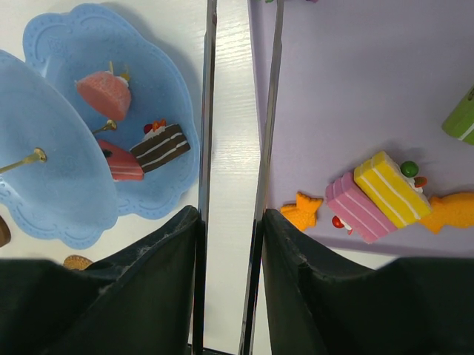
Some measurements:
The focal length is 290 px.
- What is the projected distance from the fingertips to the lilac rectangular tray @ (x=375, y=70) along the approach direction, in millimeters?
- 142 millimeters
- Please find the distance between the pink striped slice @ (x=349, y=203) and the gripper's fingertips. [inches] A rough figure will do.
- 6 inches
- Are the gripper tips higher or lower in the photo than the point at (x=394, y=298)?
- higher
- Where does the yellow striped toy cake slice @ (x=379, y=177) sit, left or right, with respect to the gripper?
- right
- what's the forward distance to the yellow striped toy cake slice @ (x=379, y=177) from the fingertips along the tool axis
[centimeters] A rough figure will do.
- 8 centimeters
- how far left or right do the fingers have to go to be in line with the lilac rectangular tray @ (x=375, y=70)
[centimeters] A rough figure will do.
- 12 centimeters to the right
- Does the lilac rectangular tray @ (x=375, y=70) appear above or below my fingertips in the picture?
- above
